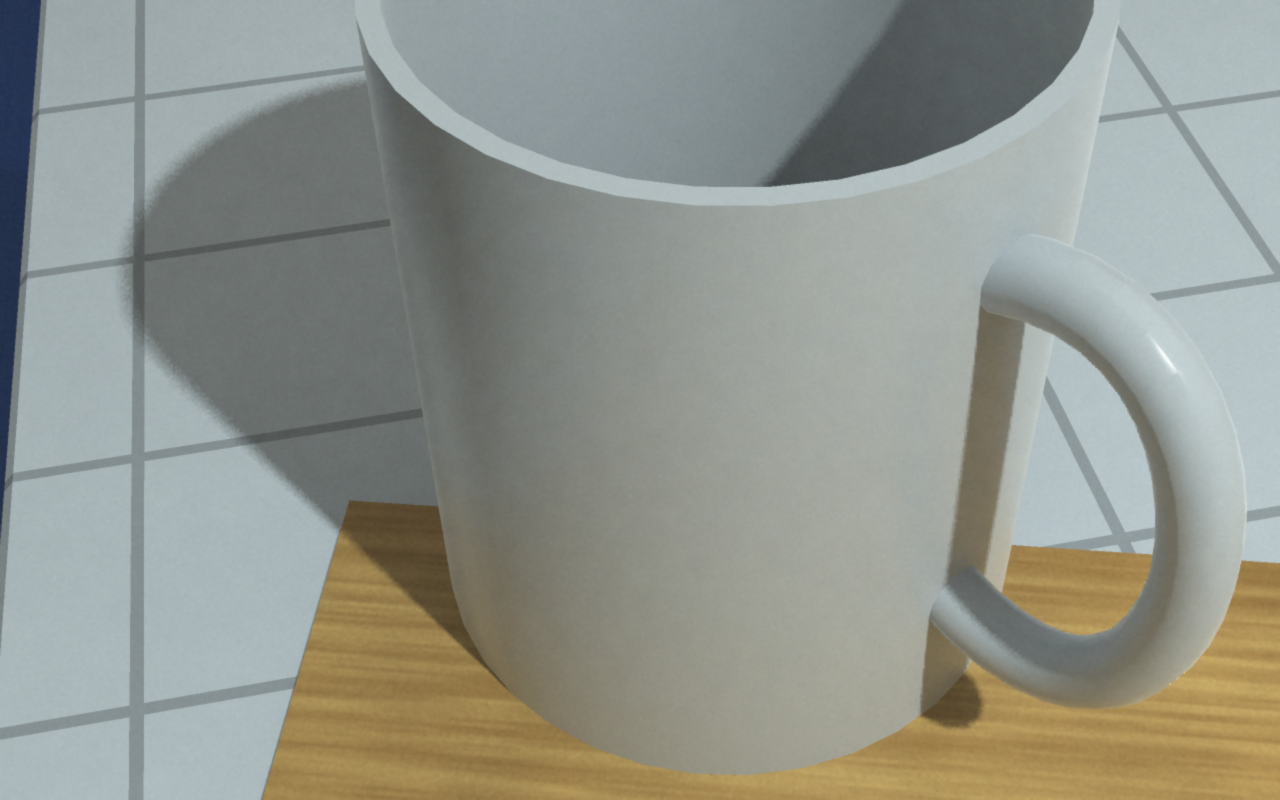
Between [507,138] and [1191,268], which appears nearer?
[507,138]

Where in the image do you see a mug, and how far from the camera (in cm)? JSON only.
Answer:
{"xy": [773, 363], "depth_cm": 19.6}

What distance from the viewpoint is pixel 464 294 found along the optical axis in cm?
20.7

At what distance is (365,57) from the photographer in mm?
205

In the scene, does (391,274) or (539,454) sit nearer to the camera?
(539,454)

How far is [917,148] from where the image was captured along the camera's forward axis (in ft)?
0.885

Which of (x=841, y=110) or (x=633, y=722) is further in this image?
(x=841, y=110)

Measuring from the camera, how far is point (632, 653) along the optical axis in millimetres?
240

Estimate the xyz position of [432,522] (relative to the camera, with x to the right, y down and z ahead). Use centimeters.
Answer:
(-3.5, 2.1, 29.4)

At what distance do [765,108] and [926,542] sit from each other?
83 mm

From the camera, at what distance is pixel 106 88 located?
38.2 centimetres

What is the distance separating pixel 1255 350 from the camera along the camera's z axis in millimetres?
318

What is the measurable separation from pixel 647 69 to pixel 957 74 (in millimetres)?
49

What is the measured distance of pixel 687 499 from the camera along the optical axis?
0.701ft

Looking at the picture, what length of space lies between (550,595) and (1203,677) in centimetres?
10.4

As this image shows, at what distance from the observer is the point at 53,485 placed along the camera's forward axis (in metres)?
0.302

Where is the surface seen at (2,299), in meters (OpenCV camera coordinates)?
(-0.535, -0.084, 1.463)

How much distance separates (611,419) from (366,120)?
0.185 m
